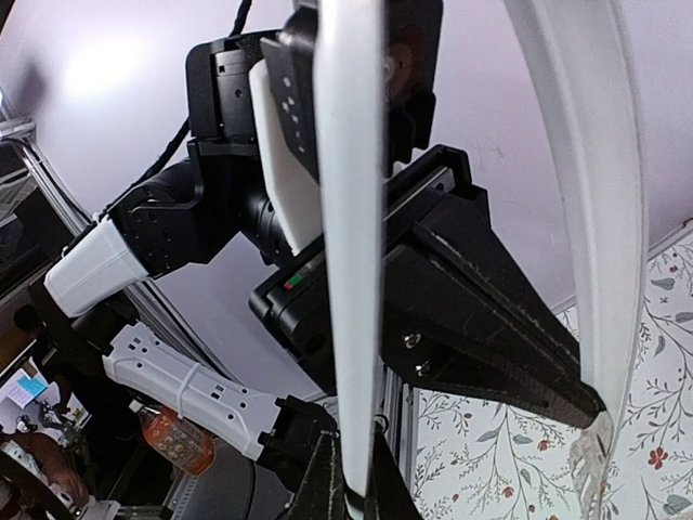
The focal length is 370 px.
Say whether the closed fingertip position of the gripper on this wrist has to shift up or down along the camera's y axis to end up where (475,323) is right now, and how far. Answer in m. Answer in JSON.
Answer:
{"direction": "up", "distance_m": 0.034}

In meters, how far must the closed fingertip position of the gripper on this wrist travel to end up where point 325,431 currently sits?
0.289

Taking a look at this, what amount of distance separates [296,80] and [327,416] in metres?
0.366

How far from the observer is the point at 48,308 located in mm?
288

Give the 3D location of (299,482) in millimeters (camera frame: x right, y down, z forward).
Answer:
(-50, 231, 330)

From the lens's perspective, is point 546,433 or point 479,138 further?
point 479,138

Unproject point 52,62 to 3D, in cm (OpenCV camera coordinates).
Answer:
(-48.5, -32.1, 41.1)

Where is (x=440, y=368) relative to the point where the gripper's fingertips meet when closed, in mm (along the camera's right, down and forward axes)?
(32, -12, 35)

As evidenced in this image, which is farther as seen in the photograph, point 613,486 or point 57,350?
point 57,350

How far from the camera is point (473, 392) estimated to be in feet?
0.393

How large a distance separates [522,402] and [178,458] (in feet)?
2.391

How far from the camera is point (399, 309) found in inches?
4.04

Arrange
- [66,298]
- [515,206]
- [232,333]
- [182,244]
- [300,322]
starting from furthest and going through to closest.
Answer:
[232,333], [515,206], [66,298], [182,244], [300,322]

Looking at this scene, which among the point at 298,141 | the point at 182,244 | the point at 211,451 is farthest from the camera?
the point at 211,451

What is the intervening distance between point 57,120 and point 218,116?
21.62 inches

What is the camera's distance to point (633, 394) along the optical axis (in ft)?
0.849

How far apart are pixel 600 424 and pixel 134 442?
134.33 inches

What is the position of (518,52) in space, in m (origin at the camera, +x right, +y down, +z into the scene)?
(0.193, -0.232, 0.344)

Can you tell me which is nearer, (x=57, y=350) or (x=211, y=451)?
(x=57, y=350)

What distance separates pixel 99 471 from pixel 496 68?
3490 millimetres

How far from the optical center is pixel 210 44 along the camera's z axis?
0.467 ft

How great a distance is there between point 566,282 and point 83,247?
1.870ft

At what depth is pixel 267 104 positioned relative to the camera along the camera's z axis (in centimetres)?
8.4

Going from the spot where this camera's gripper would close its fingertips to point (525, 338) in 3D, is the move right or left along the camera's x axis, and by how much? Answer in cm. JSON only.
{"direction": "right", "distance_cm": 4.7}

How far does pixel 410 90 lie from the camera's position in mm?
79

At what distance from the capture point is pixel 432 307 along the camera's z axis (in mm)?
101

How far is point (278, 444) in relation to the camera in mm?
324
